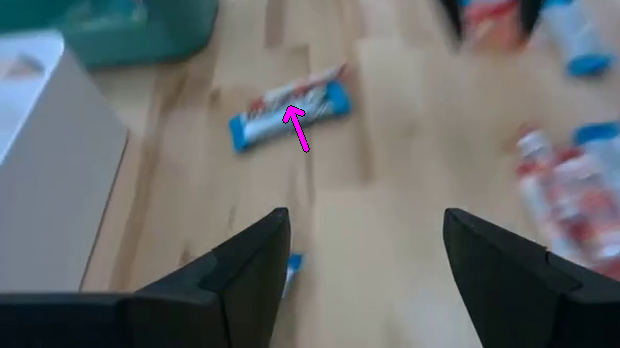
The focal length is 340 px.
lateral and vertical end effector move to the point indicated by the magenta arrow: left 4.7 centimeters, up 0.6 centimeters
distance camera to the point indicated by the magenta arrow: 26.2 centimeters
